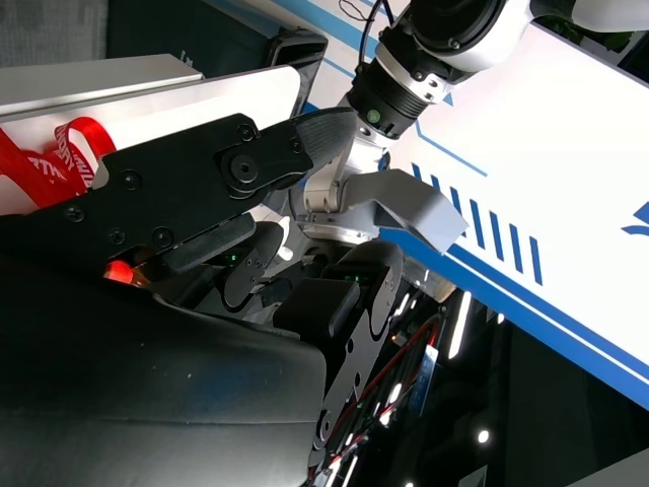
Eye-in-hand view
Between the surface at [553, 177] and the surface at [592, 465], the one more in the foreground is the surface at [553, 177].
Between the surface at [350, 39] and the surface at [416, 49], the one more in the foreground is the surface at [416, 49].
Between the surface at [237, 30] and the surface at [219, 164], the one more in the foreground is the surface at [219, 164].
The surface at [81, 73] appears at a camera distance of 30.7 centimeters.
